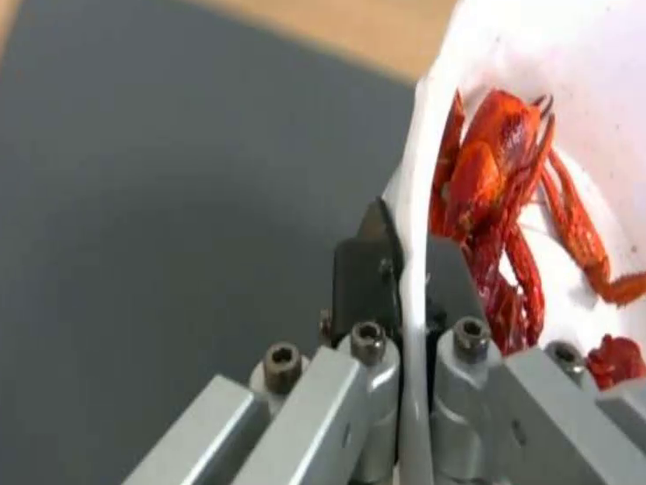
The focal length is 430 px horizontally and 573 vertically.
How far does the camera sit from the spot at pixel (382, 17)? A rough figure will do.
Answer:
~45 cm.
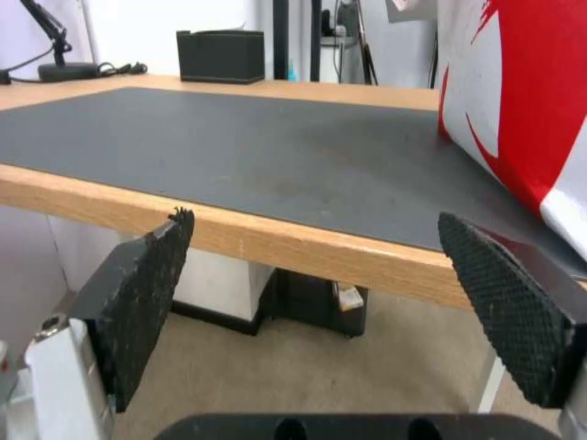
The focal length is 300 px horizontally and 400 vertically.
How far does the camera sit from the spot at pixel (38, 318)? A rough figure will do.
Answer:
~121 cm.
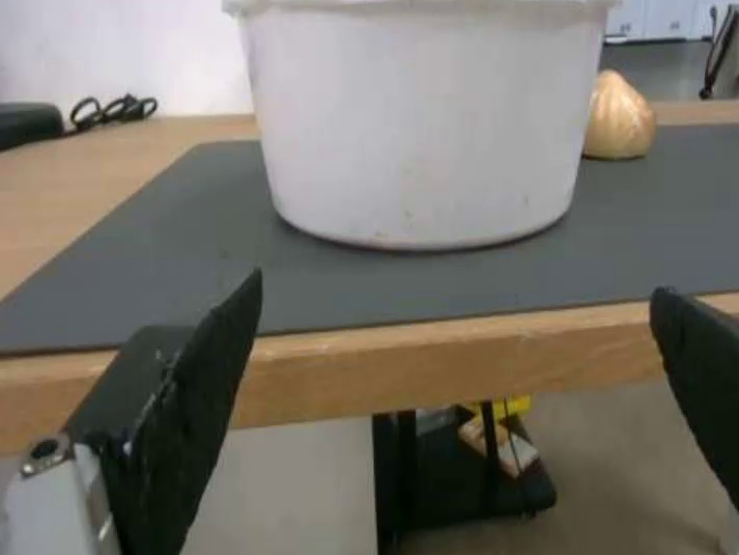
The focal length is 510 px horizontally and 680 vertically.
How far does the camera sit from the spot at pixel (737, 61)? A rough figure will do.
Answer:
~188 cm.
